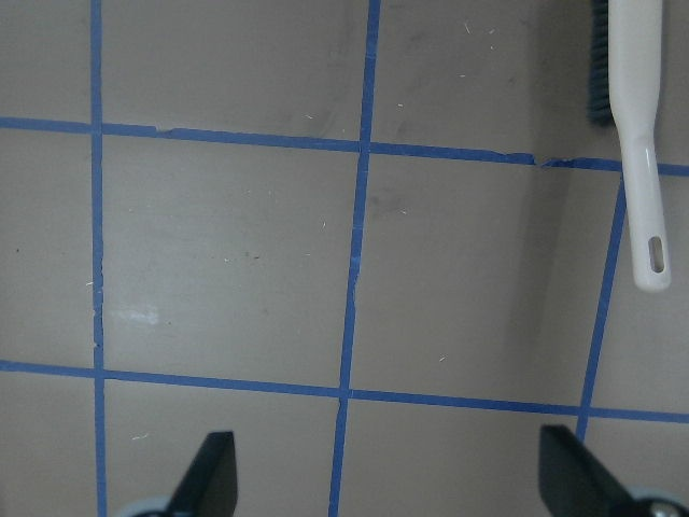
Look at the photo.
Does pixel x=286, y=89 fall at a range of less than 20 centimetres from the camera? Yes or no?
no
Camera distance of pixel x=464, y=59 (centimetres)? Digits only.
43.3
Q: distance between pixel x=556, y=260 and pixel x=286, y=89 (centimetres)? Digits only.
29.0
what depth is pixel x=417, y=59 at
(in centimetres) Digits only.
43.4
